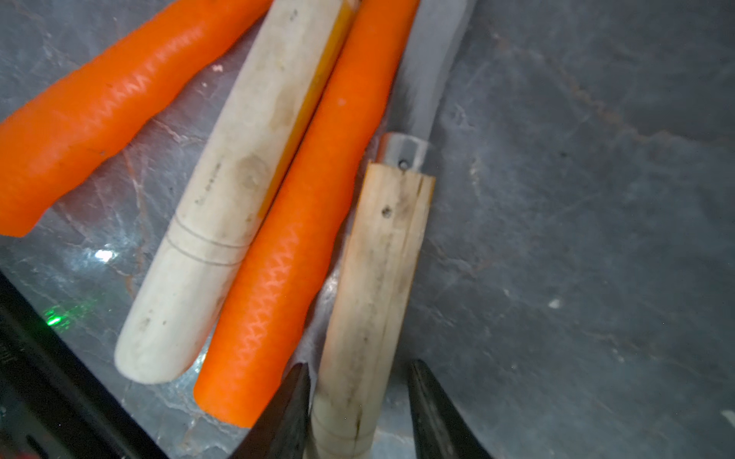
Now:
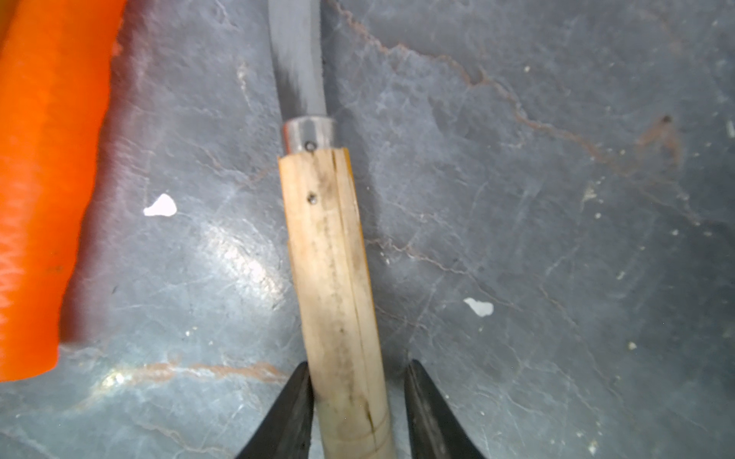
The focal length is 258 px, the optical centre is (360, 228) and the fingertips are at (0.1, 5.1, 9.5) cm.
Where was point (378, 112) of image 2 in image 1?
[626, 203]
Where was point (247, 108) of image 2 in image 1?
[476, 202]
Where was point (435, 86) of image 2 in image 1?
[706, 173]
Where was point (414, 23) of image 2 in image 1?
[682, 106]
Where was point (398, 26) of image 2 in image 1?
[662, 112]
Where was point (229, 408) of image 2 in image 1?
out of view
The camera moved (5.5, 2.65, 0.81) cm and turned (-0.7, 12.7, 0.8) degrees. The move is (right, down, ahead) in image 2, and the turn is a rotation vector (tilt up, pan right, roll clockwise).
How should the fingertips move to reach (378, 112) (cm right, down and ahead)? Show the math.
Match in image 1: (626, 203)
Lens distortion: small
With the camera's turn undone = (626, 203) rotated by (0.7, -12.7, -0.8) degrees = (529, 202)
Disparity in x = 529 - 378 = 151 px
Pixels from centre = 529 - 360 = 169 px
Depth = (focal length × move right - pixels from centre × move ahead) / disparity = (258 × 5.5 - 169 × 0.81) / 151 = (1419 - 136.89) / 151 = 1282.11 / 151 = 8.5 cm
Right of the camera ≈ 0.6 cm
Down from the camera ≈ -3.6 cm
From the fingertips = (right, down, depth) - fingertips = (0.6, -3.6, 8.5) - (0.1, 5.1, 9.5) = (0.5, -8.7, -1.0) cm
Would the fingertips close on that exact spot? no
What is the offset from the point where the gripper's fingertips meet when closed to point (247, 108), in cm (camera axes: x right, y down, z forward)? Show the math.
Match in image 1: (476, 202)
Lens distortion: small
With the camera's turn undone = (476, 202) rotated by (0.7, -12.7, -0.8) degrees = (412, 200)
Disparity in x = 412 - 247 = 165 px
Pixels from centre = 412 - 360 = 52 px
Depth = (focal length × move right - pixels from centre × move ahead) / disparity = (258 × 5.5 - 52 × 0.81) / 165 = (1419 - 42.12) / 165 = 1376.88 / 165 = 8.3 cm
Right of the camera ≈ -3.7 cm
Down from the camera ≈ -3.6 cm
From the fingertips = (right, down, depth) - fingertips = (-3.7, -3.6, 8.3) - (0.1, 5.1, 9.5) = (-3.8, -8.7, -1.2) cm
Would the fingertips close on that exact spot? no
